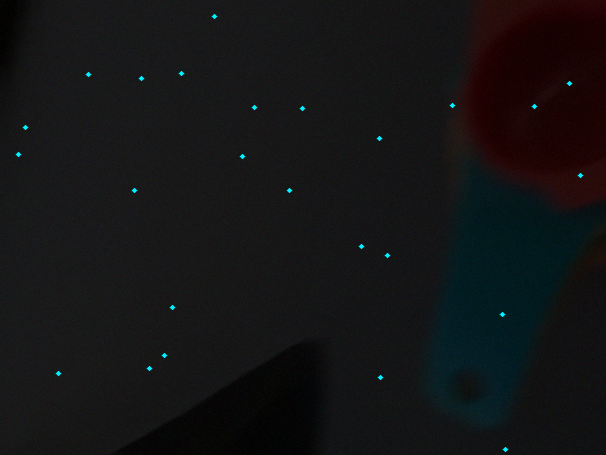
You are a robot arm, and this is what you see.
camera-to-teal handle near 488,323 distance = 16.8 centimeters.
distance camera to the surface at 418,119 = 26.9 centimeters.
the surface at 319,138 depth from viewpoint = 29.9 centimeters.
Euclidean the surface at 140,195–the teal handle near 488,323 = 24.4 centimeters.
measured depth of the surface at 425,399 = 23.4 centimeters.
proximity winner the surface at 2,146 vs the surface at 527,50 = The surface at 527,50.
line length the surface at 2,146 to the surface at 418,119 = 31.3 centimeters.
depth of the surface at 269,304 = 29.1 centimeters.
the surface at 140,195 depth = 36.3 centimeters.
